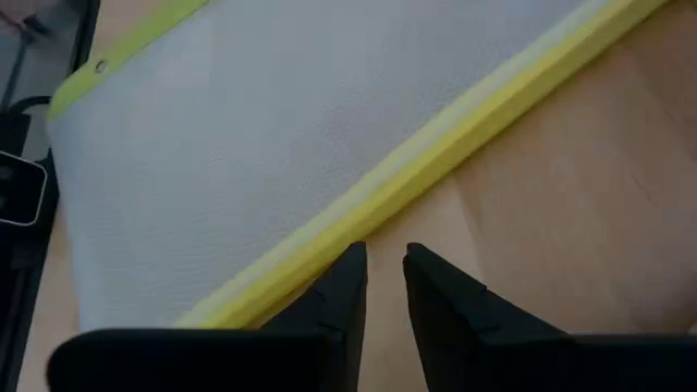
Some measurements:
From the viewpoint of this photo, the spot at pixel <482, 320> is 2.4 in away.
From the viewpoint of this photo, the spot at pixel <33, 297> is 8.6 in away.
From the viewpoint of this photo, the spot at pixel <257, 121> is 8.5 in away.
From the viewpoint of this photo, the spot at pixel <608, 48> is 6.6 in away.
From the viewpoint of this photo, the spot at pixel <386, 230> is 6.6 in away.
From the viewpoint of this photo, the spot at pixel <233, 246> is 7.4 in away.
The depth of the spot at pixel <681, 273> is 5.0 in.
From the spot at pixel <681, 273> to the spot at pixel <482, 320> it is 4.7 in.
